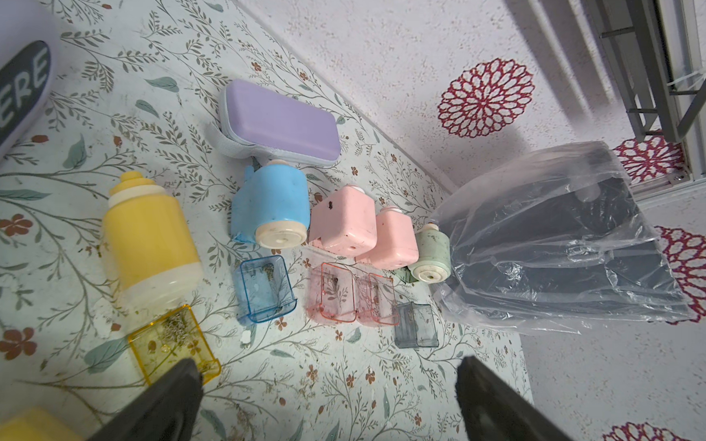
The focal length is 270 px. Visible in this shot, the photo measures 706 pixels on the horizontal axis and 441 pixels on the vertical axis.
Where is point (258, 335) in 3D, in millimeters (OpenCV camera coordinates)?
(-94, 106, 266)

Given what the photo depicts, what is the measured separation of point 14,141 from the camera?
18.0 centimetres

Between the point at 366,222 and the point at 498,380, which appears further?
the point at 366,222

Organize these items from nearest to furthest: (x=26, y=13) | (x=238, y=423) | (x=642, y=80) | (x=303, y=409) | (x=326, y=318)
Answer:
(x=26, y=13) < (x=238, y=423) < (x=303, y=409) < (x=326, y=318) < (x=642, y=80)

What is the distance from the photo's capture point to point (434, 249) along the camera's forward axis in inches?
15.93

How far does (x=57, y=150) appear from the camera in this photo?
203 mm

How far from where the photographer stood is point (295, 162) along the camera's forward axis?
13.93 inches

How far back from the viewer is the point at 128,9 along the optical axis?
27.8 centimetres

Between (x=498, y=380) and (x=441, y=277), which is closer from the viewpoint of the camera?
(x=498, y=380)

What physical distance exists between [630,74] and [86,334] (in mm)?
655

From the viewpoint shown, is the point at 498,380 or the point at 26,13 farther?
the point at 26,13

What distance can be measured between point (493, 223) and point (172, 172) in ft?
1.39

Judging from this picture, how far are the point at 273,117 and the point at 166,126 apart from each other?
0.11m

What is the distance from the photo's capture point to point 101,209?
0.690 ft

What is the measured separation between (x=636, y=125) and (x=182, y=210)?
65.6 cm

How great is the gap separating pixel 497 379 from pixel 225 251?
253 millimetres

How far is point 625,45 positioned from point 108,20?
0.60m

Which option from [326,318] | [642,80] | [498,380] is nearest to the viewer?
[498,380]

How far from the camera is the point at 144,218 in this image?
0.526 feet

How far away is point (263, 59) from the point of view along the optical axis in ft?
1.30

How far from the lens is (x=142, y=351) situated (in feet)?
0.66

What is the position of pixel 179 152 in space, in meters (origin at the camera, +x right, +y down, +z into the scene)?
(-0.179, -0.065, 0.268)

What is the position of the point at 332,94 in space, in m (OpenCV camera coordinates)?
(-0.039, -0.211, 0.481)
